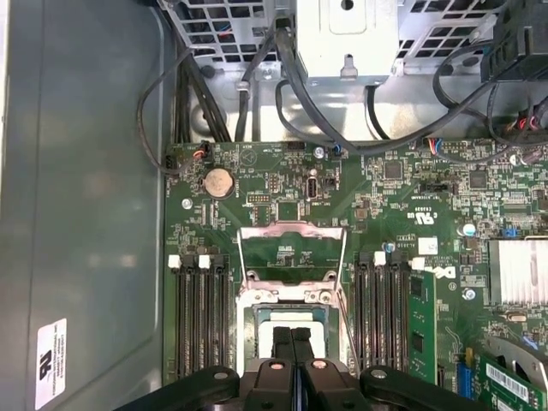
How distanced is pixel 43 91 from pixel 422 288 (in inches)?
8.46

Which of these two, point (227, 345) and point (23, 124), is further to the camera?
point (227, 345)

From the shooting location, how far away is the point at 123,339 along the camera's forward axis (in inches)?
7.43

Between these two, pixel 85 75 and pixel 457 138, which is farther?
pixel 457 138

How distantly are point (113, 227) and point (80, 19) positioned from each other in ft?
0.32

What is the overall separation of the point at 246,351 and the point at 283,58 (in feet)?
0.61

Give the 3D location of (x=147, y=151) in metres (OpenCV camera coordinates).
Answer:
(-0.077, -0.035, 0.210)

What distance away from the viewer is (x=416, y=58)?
0.25 meters

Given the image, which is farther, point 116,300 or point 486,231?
point 486,231

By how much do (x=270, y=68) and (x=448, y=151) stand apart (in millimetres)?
143

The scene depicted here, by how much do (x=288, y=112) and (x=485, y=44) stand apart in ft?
0.45

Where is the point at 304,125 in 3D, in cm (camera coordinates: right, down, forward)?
(2.5, -6.3, 25.7)

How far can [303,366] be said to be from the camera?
11.5cm

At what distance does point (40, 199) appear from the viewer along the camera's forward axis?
121mm

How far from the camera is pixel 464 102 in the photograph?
0.719 feet

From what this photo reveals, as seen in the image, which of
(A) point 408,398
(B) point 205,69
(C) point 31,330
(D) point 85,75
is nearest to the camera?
(A) point 408,398

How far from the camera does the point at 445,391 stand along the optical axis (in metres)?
0.10

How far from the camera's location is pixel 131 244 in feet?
0.65

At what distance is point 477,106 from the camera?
0.772 ft

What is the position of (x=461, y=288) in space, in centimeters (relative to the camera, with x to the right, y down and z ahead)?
(12.9, 5.4, 23.0)

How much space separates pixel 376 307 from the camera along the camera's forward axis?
22.9 centimetres

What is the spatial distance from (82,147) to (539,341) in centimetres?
29.7

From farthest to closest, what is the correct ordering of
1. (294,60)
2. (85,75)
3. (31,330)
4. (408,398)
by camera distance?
(294,60)
(85,75)
(31,330)
(408,398)
